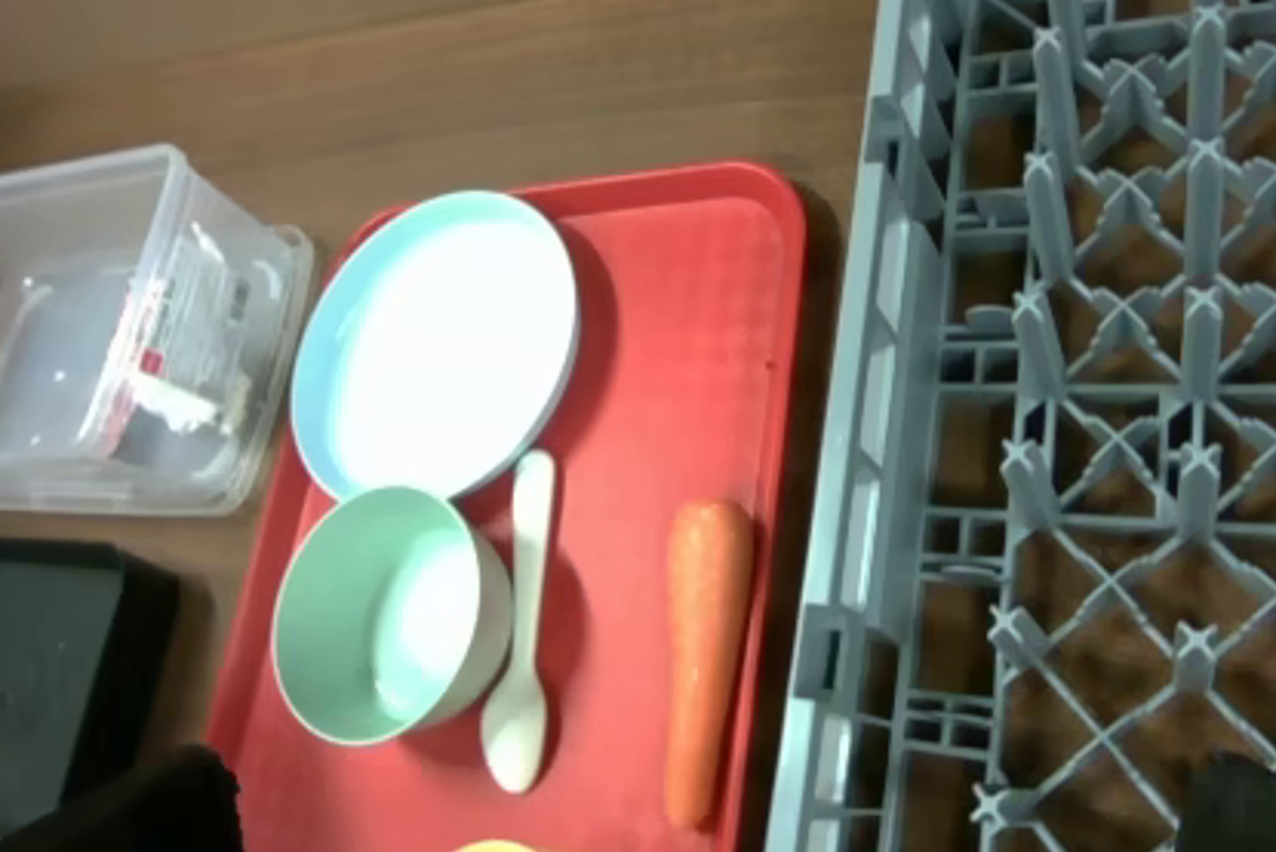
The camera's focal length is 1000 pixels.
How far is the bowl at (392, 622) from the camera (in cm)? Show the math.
Physical span ≈ 11.5 cm
Edge pixels: (393, 490), (393, 736)
Span in pixels = 736 - 490 = 246 px
Depth = focal length * physical span / span in pixels = 1000 * 11.5 / 246 = 46.7 cm
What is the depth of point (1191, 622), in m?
0.349
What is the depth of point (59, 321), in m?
0.705
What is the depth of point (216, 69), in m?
0.739
